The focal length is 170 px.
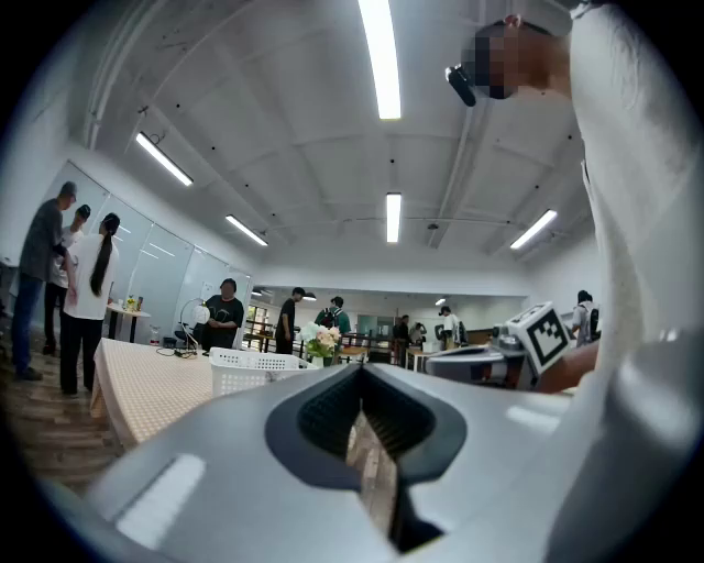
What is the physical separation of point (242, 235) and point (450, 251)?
5870 mm

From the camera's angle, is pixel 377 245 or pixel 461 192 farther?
pixel 377 245

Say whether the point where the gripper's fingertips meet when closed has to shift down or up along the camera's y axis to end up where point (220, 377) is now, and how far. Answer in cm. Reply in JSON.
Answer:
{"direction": "down", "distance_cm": 20.0}

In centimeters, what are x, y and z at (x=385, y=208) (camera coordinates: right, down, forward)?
(67.6, -156.8, 338.3)

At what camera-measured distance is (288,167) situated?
255.9cm

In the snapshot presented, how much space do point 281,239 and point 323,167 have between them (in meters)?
2.596

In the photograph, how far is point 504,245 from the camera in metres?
3.176

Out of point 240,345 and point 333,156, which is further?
point 240,345

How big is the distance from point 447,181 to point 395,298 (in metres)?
3.413

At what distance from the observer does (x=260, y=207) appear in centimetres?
354.8

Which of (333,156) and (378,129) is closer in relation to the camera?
(378,129)

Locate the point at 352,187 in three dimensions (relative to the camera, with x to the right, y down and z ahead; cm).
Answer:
(-3.4, -185.7, 304.0)

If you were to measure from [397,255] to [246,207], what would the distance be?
12.881 feet

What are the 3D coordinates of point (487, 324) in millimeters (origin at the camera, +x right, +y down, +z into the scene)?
(4314, 1433, 4420)

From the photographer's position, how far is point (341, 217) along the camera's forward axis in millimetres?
3963

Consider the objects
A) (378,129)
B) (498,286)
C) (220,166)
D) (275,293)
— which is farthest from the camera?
(275,293)

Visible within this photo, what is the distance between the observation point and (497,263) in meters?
3.683

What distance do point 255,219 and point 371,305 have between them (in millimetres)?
4119

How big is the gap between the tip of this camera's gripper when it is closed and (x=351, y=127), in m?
2.854

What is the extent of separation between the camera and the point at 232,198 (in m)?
3.134

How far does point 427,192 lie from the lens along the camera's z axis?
2.795 meters

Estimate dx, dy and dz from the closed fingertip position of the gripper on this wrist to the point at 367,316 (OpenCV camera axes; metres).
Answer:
(0.406, 1.020, 4.819)

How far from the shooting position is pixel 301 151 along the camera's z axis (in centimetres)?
228.4

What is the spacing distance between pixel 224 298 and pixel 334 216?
3.027 meters

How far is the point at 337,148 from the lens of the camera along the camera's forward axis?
224.8 centimetres

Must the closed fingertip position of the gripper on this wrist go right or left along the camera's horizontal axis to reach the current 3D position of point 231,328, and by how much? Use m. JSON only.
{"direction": "left", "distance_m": 1.620}

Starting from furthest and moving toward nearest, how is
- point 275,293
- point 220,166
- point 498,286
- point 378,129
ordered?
point 275,293 → point 498,286 → point 220,166 → point 378,129
